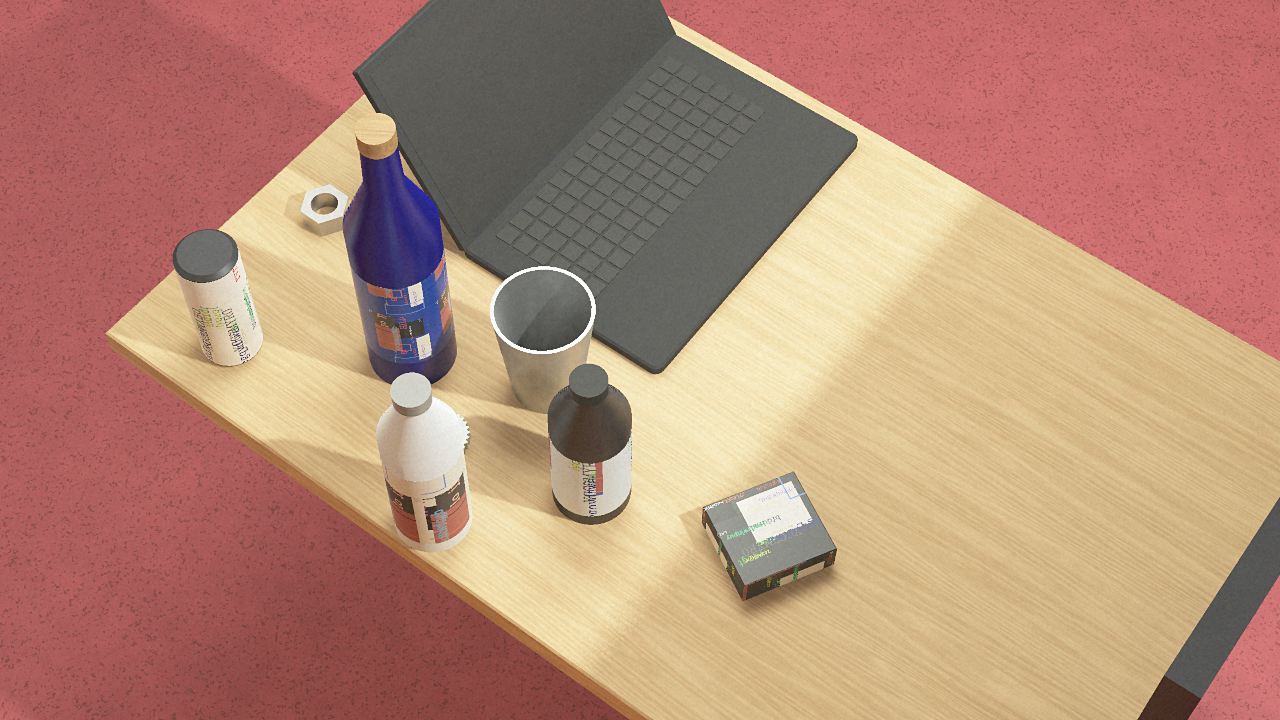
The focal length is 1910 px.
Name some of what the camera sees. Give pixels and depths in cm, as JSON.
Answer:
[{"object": "bottle", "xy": [590, 447], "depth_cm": 145.9}, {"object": "laptop", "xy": [600, 154], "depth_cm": 175.1}]

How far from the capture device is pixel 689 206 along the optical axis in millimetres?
1721

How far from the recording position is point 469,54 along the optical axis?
1.660 m

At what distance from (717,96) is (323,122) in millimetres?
958

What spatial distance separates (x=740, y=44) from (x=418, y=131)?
3.690ft

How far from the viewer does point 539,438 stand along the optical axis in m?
1.605

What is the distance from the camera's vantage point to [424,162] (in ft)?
5.398

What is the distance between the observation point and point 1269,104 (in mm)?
2631

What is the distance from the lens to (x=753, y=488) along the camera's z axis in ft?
5.081

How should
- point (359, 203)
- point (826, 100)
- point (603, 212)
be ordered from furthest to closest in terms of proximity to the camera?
point (826, 100), point (603, 212), point (359, 203)

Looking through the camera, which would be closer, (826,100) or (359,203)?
(359,203)

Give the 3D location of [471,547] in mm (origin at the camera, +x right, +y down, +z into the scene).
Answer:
(-137, 152, 1549)

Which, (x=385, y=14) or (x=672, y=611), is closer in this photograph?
(x=672, y=611)

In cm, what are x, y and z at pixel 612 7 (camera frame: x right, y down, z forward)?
(-2.5, -32.6, 176.9)

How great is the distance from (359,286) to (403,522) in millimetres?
191

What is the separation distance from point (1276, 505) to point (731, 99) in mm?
913

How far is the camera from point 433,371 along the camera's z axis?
1618 millimetres

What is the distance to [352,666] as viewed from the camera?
2175mm
